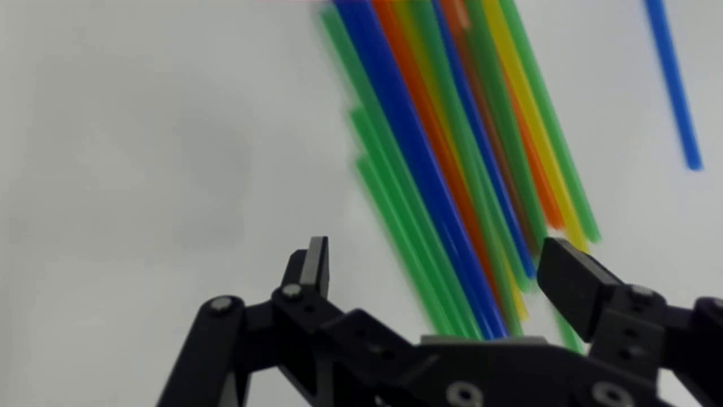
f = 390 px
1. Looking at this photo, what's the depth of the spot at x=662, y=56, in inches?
Approximately 10.8 inches.
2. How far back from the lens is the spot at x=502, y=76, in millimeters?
Approximately 208 millimeters.
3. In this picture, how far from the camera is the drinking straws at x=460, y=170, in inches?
Approximately 8.2 inches.
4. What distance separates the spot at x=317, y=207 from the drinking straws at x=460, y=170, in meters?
Approximately 0.081 meters.
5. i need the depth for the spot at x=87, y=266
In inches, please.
Approximately 6.0 inches.
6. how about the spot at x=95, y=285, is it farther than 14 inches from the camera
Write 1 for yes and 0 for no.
0
